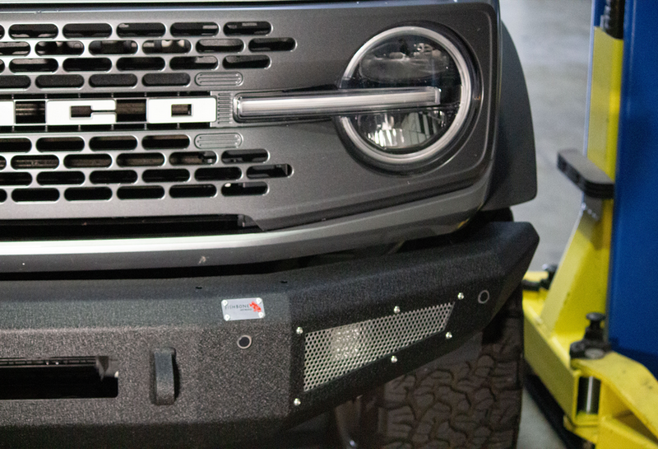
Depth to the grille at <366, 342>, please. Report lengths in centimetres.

That's 163.3 centimetres.

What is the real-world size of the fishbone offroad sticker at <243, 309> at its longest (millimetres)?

I'd guess 56 millimetres.

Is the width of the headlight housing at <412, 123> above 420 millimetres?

nope

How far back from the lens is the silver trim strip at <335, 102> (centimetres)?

I'd estimate 157.1 centimetres.

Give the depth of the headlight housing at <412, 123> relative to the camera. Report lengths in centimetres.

Looks like 162.2 centimetres.

